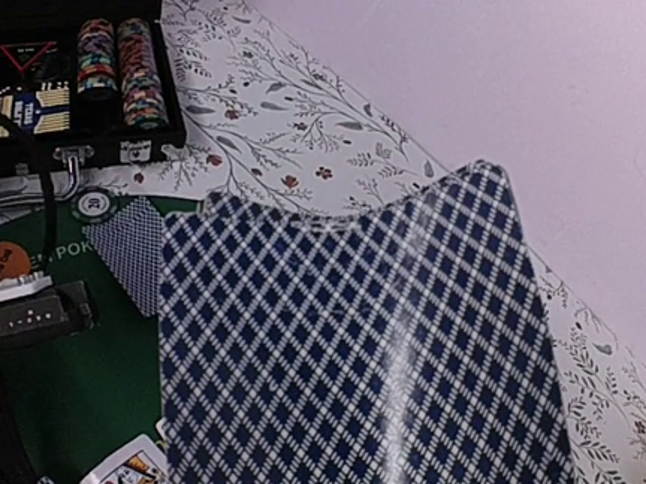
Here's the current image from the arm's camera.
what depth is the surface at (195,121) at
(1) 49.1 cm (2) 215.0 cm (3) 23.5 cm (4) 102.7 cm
(1)
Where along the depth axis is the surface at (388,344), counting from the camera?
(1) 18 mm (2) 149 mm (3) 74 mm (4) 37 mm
(3)
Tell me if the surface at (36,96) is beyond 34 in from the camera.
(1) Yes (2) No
(2)
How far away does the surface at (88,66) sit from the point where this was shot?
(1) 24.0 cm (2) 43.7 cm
(2)
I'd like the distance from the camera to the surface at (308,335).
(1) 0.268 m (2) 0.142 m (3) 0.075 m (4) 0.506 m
(3)
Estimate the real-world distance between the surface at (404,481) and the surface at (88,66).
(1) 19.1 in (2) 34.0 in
(1)
